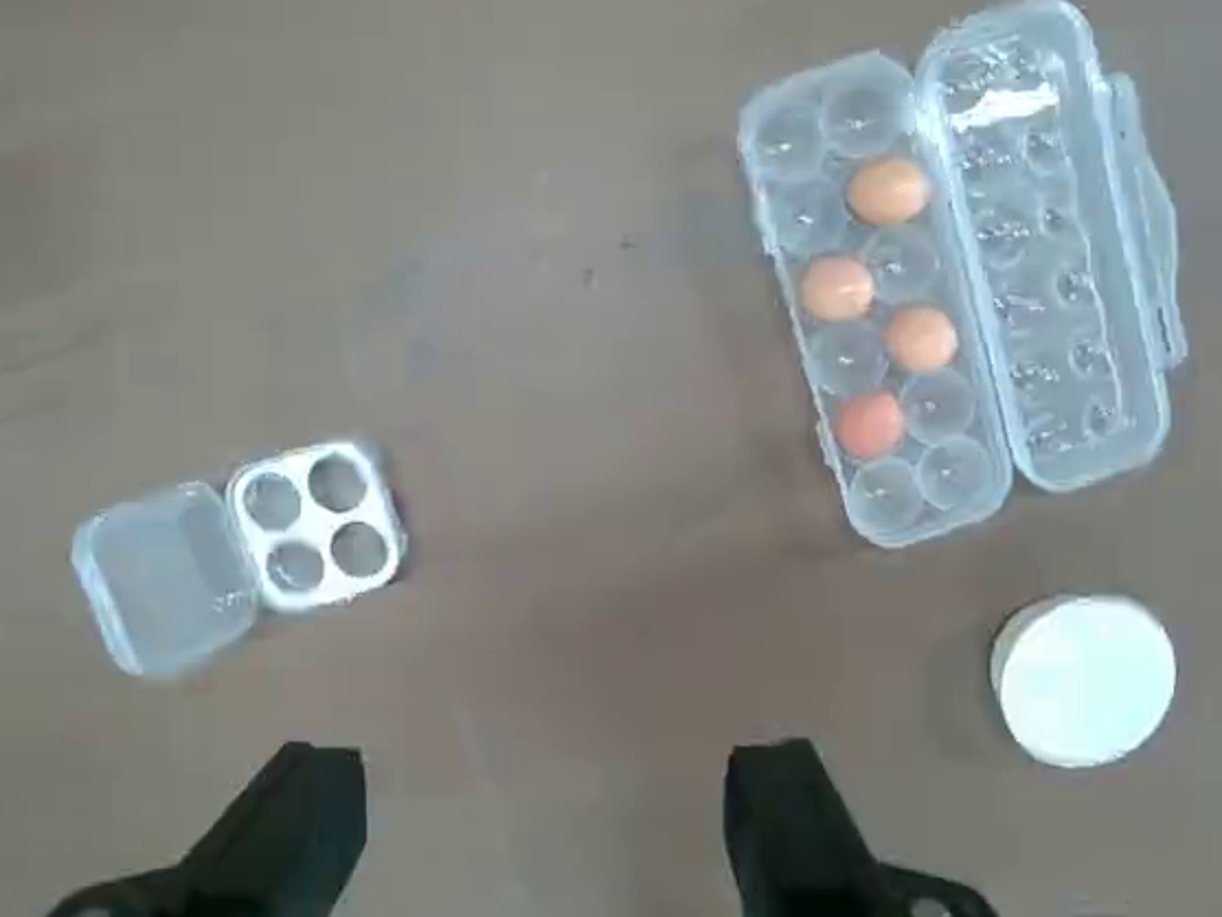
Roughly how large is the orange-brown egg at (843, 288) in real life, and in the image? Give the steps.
Real size ≈ 4.3 cm
Edges: (801, 288), (872, 288)
Apparent size = 872 − 801 = 71 px
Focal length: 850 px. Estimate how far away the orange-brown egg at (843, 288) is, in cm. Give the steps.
Depth = focal length × real size / apparent size = 850 × 4.3 / 71 = 51.5 cm
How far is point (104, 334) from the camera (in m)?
0.569
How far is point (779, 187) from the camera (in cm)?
53.1
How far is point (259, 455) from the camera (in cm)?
58.4
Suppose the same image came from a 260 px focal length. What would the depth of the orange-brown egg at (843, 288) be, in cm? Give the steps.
Depth = focal length × real size / apparent size = 260 × 4.3 / 71 = 15.7 cm
